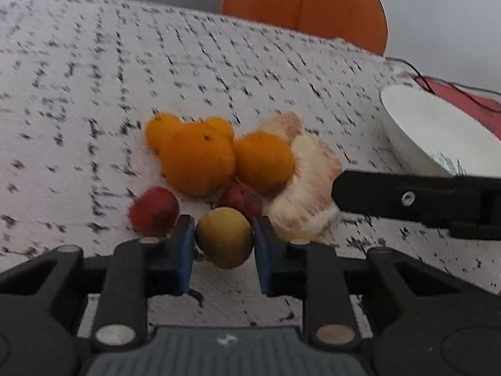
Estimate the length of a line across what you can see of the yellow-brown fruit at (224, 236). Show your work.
Physical span: about 2.3 cm
Edges: (224, 207), (224, 269)
Apparent span = 269 - 207 = 62 px
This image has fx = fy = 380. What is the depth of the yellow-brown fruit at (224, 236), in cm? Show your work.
Distance from the camera = focal length * physical span / apparent span = 380 * 2.3 / 62 = 14.1 cm
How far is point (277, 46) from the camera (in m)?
0.462
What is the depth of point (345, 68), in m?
0.481
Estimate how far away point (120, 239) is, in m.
0.172
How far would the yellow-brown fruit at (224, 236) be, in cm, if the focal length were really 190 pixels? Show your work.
Distance from the camera = focal length * physical span / apparent span = 190 * 2.3 / 62 = 7.0 cm
